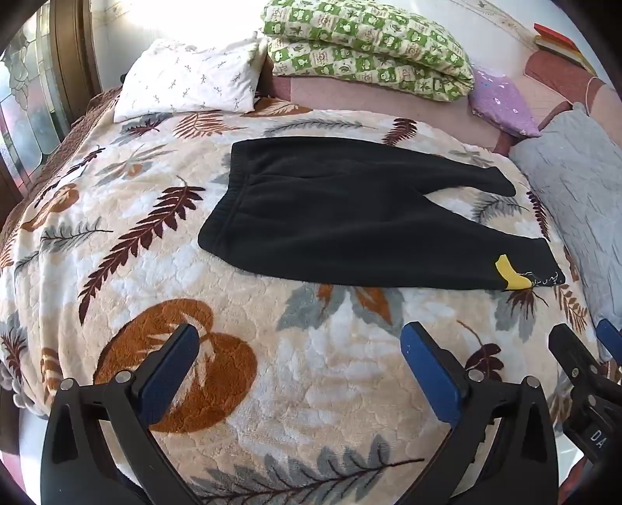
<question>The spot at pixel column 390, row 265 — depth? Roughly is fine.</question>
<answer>22 cm</answer>
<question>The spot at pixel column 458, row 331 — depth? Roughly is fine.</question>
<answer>19 cm</answer>
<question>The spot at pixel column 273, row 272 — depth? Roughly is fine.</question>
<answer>21 cm</answer>
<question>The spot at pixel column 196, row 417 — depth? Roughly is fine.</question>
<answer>13 cm</answer>
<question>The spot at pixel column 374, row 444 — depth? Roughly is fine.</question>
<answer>13 cm</answer>
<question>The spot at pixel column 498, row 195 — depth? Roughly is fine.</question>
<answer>34 cm</answer>
